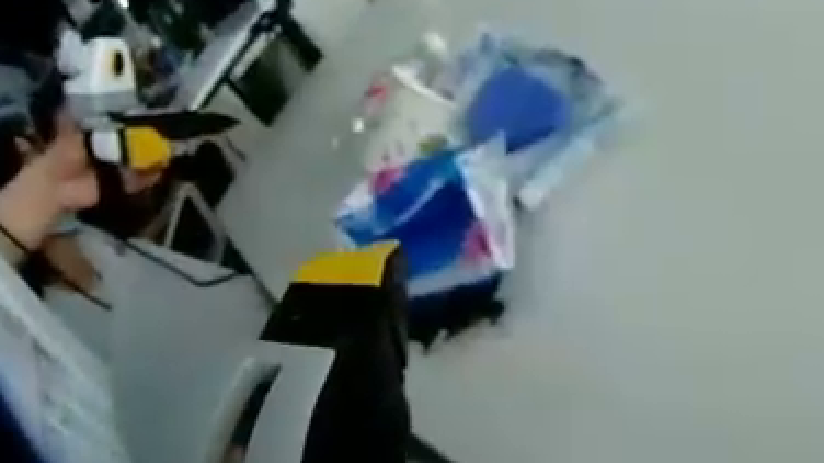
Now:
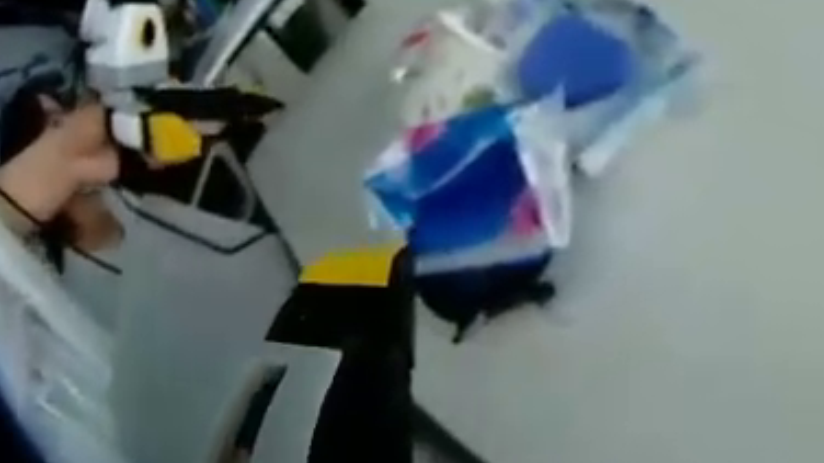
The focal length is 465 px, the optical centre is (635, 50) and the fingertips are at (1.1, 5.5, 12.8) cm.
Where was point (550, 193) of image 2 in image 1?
[496, 225]
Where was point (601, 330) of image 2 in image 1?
[553, 346]
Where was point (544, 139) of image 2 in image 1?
[489, 178]
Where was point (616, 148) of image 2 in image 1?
[552, 183]
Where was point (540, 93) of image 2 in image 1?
[485, 138]
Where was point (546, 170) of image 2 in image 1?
[491, 205]
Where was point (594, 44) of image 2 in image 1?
[533, 94]
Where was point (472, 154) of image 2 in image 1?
[427, 194]
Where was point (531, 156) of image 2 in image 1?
[478, 194]
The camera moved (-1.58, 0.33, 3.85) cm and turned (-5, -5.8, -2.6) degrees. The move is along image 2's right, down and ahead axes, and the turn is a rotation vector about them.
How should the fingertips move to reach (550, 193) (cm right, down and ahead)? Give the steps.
Match in image 1: (496, 225)
Lens distortion: too large to triangulate
Estimated depth ≈ 21.7 cm
Right of the camera ≈ -4.2 cm
Down from the camera ≈ 7.0 cm
Offset = (right, down, depth) - fingertips = (-4.2, 7.0, 21.7) - (1.1, 5.5, 12.8) = (-5.3, 1.5, 8.9) cm
If I closed now, would that point be between the fingertips? no
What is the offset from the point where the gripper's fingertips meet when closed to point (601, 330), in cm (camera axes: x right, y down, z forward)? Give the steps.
Match in image 1: (553, 346)
Lens distortion: too large to triangulate
Estimated depth ≈ 19.5 cm
Right of the camera ≈ -1.6 cm
Down from the camera ≈ 13.5 cm
Offset = (right, down, depth) - fingertips = (-1.6, 13.5, 19.5) - (1.1, 5.5, 12.8) = (-2.7, 8.0, 6.7) cm
If I closed now, would that point be between the fingertips? no
